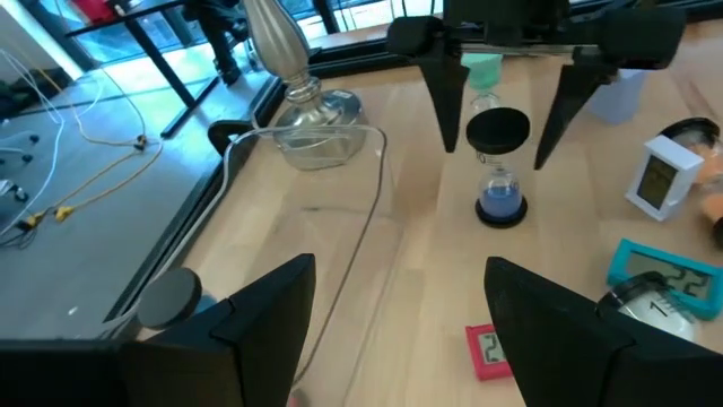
### Which is the more distant of point 209,286 and point 625,240?
point 209,286

### What's the distance from my viewpoint to point 534,266? Measure in millimeters. A rough figure will do. Just the number.
300

### is point 606,266 behind point 539,88 depth-wise
No

### is point 46,42 behind point 375,347 depth-wise
Yes

### I want to know how far point 539,88 is from point 375,347. Measure in millimeters. A rough figure will do. Just the number.
363

### distance from point 625,240 to point 209,286? Measure in millimeters. A rough figure will do. Just the number.
387

